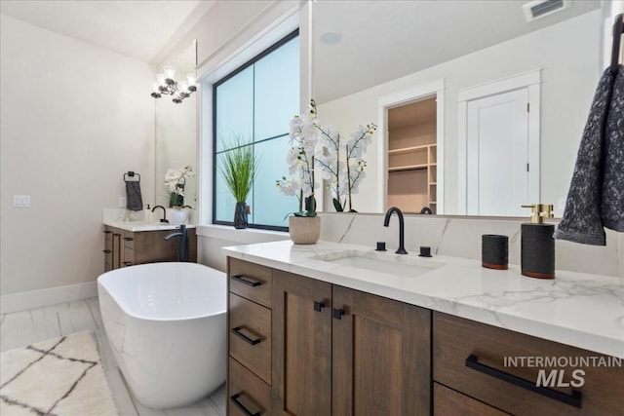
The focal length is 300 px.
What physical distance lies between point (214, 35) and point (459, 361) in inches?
125

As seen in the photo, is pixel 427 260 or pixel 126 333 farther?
pixel 126 333

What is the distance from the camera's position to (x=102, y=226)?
364 centimetres

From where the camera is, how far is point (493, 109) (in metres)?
1.11

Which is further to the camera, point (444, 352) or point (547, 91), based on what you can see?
point (547, 91)

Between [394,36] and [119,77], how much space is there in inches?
147

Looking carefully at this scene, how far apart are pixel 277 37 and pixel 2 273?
356cm

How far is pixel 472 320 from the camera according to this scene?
61cm

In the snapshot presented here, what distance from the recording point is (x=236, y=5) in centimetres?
248

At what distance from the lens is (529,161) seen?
3.38 ft

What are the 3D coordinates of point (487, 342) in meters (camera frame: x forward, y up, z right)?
(0.60, -0.27, 0.35)

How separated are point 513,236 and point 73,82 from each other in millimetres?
4452

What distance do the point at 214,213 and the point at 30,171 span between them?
200 cm

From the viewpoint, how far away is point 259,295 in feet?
3.89

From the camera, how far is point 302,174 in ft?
5.05

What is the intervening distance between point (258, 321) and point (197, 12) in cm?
309

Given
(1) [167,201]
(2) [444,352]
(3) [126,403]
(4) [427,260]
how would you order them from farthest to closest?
(1) [167,201], (3) [126,403], (4) [427,260], (2) [444,352]

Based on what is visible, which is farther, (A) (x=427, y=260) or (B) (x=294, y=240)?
(B) (x=294, y=240)

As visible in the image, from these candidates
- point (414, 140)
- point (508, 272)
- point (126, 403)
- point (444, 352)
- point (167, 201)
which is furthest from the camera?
point (167, 201)

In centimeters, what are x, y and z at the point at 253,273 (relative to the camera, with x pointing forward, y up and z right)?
(123, -27, -24)

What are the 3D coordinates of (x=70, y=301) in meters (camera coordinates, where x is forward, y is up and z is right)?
(3.38, -1.06, -2.74)

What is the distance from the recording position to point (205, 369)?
157 centimetres

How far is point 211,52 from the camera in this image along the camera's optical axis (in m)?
2.85
